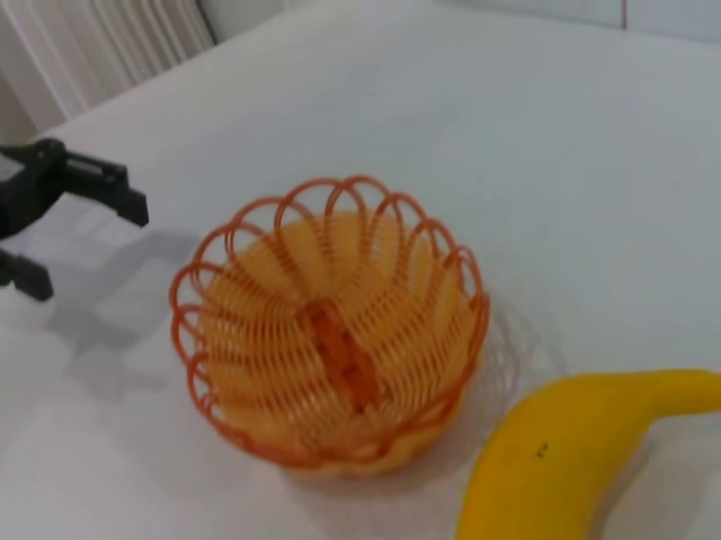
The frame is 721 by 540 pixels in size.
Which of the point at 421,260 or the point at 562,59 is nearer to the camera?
the point at 421,260

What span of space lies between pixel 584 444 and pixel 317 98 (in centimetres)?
42.7

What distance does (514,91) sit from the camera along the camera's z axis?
1.563 feet

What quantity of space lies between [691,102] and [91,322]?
0.373 meters

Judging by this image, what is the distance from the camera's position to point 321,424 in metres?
0.286

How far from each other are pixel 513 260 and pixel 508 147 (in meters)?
0.111

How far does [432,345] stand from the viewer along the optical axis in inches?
11.48

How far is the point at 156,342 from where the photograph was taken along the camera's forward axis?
37.0cm

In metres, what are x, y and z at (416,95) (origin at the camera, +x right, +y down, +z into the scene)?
(0.037, -0.134, 0.520)

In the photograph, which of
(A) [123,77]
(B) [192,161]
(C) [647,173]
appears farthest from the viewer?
(A) [123,77]

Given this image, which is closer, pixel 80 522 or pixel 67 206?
pixel 80 522

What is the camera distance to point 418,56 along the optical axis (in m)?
0.578

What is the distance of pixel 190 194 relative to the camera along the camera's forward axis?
500 mm

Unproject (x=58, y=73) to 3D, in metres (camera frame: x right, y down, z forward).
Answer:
(-0.889, -0.569, 1.978)

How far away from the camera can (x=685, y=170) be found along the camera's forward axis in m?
0.353

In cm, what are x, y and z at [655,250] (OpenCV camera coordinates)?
(13.1, -1.0, 31.4)

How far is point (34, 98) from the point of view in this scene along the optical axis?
213.2 cm

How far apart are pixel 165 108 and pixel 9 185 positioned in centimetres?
33.7

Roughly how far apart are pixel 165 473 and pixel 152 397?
5.1 cm

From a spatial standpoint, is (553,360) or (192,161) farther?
(192,161)

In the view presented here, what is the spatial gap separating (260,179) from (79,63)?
1.755 meters

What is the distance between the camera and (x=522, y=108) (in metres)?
0.456

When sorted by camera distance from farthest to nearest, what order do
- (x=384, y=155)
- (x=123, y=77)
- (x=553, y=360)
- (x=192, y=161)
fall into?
(x=123, y=77) → (x=192, y=161) → (x=384, y=155) → (x=553, y=360)
